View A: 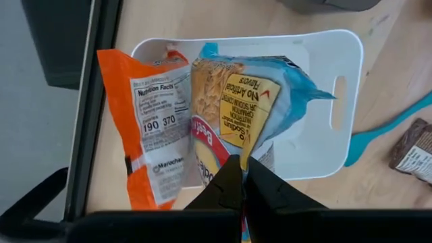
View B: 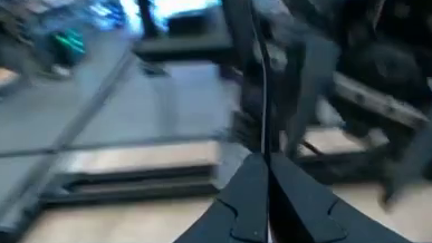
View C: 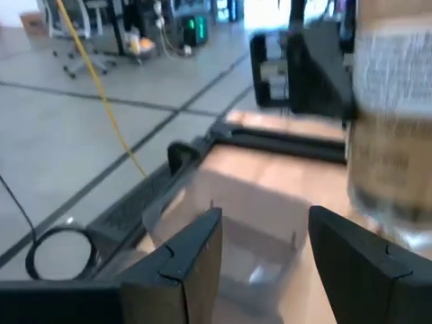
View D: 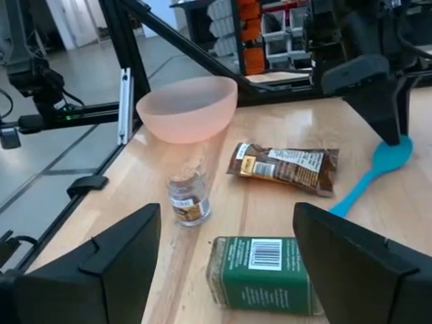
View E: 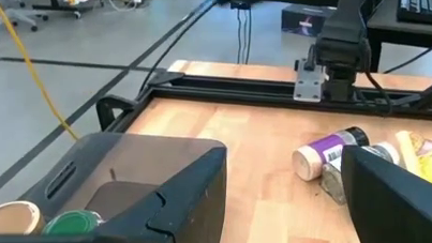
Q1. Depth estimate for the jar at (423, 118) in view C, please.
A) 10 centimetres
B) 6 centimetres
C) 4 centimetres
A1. A

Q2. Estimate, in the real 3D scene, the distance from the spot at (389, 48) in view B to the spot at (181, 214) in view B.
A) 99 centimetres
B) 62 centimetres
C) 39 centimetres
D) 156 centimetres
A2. C

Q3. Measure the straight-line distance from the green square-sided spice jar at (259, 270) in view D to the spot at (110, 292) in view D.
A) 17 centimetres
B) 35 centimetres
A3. A

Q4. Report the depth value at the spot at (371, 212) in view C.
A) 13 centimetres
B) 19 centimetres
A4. A

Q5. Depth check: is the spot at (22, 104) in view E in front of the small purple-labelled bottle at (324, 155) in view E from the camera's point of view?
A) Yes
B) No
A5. B

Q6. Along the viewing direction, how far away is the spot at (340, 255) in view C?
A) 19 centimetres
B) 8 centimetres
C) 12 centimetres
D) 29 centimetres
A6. B

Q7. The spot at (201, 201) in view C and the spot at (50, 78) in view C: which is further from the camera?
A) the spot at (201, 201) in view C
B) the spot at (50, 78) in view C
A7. B

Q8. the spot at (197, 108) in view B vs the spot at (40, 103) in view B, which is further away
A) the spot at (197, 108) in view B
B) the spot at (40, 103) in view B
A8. B

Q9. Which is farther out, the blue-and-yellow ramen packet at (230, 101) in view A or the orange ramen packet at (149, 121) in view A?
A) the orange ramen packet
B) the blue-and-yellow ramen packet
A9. A

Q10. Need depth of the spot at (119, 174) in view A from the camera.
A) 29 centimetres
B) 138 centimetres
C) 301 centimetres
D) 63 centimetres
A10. A

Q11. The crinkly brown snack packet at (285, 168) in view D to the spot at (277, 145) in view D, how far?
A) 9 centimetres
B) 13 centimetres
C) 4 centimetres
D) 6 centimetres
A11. A

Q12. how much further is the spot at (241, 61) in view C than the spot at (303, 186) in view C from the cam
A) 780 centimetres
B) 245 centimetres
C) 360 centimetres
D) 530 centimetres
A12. C

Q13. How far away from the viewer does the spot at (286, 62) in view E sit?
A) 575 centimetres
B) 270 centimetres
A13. B

